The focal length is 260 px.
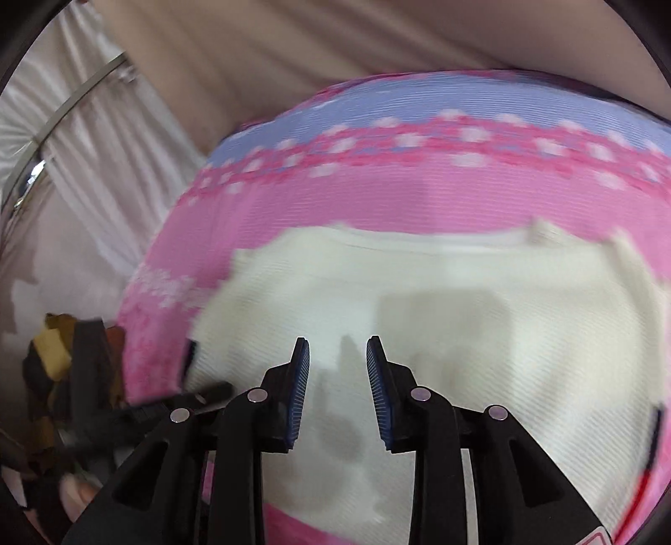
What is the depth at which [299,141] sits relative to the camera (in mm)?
423

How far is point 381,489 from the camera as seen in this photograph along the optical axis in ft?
0.462

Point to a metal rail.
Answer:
[75,97]

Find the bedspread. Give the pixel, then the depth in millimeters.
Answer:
[377,196], 276 millimeters

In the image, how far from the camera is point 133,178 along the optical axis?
0.465m

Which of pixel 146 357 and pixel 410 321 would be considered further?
pixel 146 357

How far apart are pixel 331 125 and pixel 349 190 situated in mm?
196

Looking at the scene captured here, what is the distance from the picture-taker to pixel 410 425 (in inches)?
2.70

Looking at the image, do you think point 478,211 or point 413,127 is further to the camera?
point 413,127

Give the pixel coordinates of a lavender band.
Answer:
(419,109)

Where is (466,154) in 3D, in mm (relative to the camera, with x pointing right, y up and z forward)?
(155, 145, 253)

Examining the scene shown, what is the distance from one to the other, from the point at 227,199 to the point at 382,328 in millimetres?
369

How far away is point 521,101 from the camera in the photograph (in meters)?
0.256

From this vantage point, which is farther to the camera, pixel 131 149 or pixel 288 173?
pixel 131 149

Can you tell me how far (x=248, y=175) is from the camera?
0.438 metres

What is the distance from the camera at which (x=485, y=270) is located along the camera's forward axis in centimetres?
18.7

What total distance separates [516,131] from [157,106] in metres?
0.774

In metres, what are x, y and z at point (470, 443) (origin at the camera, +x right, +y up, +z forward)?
(0.044, -0.053, 0.063)

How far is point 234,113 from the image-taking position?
0.613 m

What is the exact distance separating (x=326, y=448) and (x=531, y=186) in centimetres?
31.2
